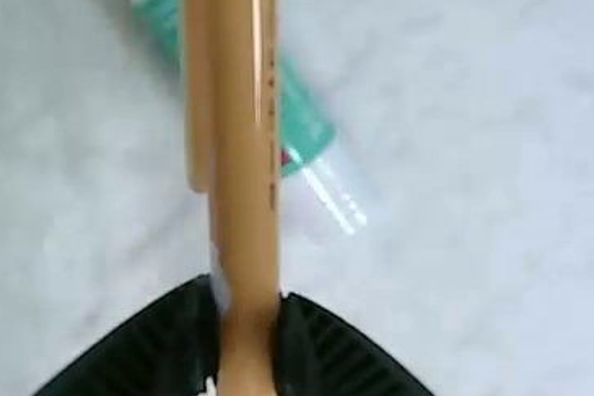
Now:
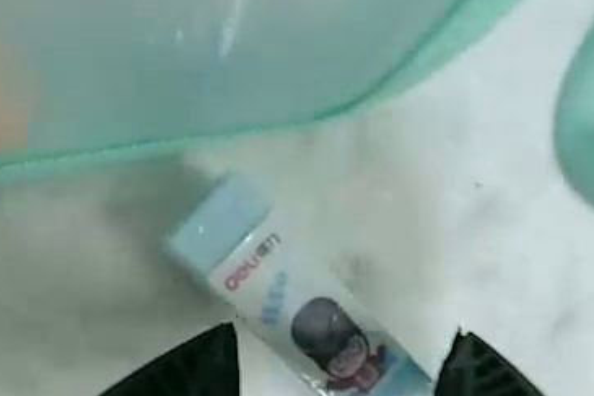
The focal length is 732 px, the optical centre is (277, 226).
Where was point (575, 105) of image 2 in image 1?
out of view
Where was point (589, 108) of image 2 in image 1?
out of view
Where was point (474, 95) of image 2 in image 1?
out of view
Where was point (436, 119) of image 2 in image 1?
out of view
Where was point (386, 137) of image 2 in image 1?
out of view
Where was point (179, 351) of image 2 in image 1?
on the gripper
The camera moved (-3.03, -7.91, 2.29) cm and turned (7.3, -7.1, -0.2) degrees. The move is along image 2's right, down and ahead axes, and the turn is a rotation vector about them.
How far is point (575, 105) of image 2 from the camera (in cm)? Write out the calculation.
Match in image 1: out of view, so can't triangulate
Depth by eye ≈ 16.4 cm
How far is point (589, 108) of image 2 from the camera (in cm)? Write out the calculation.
Match in image 1: out of view, so can't triangulate
Depth by eye ≈ 16.5 cm
